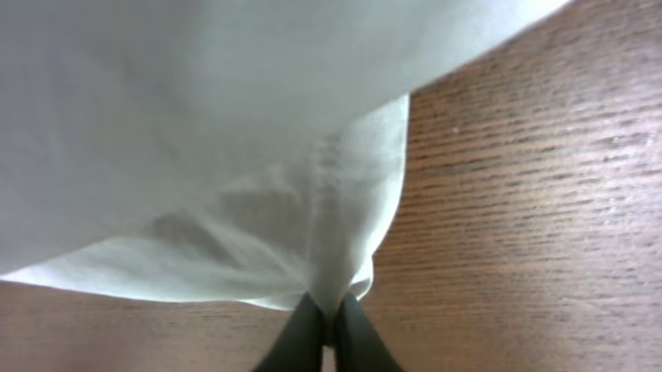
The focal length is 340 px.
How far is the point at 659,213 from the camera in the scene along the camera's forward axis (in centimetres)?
9.7

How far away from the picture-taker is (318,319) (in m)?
0.076

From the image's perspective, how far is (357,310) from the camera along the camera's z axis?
0.257 ft
